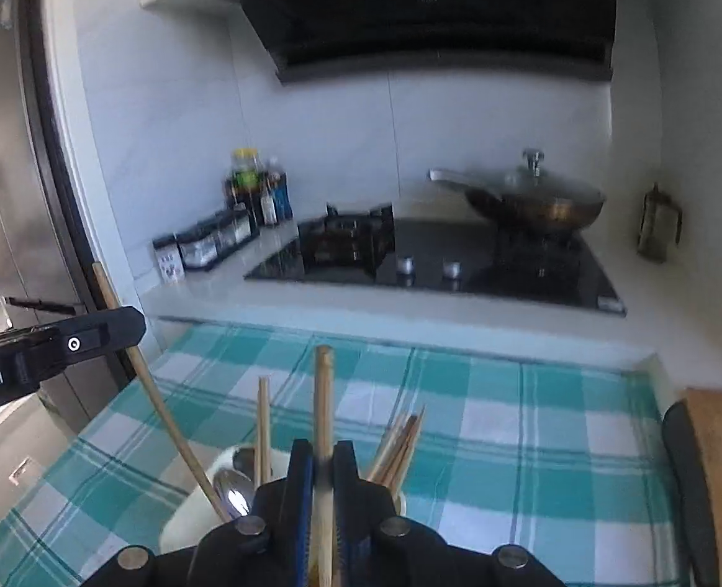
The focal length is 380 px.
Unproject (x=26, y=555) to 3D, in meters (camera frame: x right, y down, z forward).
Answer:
(-0.423, 0.317, 0.251)

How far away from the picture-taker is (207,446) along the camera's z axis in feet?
1.46

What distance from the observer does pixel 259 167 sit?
1090mm

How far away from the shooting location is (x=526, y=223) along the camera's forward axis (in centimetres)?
64.9

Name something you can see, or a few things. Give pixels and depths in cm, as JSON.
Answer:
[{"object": "spoon", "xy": [234, 491], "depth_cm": 27.1}]

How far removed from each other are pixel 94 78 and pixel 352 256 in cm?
71.4

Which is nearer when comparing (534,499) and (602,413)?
(534,499)

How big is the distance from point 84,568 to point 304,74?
3.729ft

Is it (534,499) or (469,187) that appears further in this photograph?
(469,187)

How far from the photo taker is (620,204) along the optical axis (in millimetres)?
878

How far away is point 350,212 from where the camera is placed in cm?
116.6

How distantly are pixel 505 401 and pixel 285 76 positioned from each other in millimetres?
963

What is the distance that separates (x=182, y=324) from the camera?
0.78 metres

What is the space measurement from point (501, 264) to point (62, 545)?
2.854 feet

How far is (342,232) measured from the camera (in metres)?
0.85

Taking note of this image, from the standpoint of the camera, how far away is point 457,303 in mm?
623

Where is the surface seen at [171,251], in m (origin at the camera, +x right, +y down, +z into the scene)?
(-0.422, -0.106, 0.782)

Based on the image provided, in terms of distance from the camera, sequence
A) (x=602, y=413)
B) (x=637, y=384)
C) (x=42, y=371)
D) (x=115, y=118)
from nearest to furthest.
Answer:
(x=42, y=371) → (x=602, y=413) → (x=637, y=384) → (x=115, y=118)
